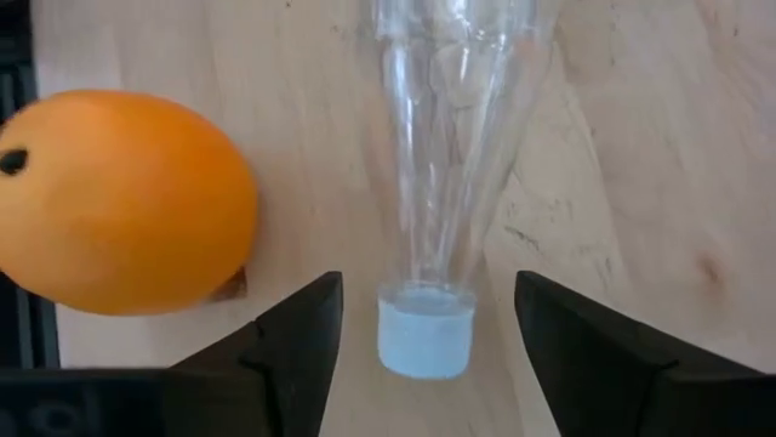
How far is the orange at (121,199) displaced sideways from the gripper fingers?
My estimate is 8.0 centimetres left.
